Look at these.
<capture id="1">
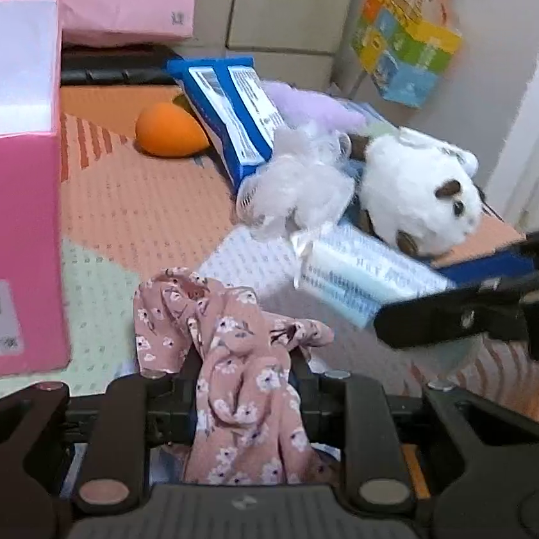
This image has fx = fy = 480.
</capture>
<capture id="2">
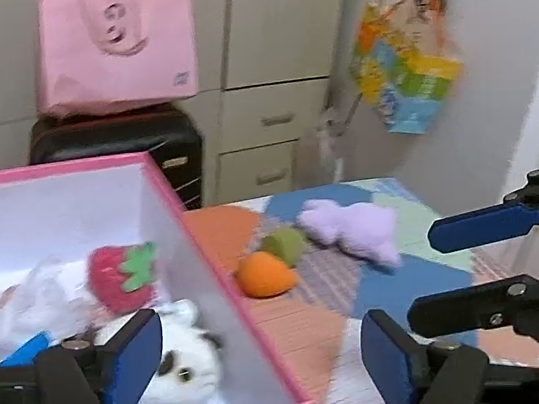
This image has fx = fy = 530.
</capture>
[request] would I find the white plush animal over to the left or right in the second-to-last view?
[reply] right
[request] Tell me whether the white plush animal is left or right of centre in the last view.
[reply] left
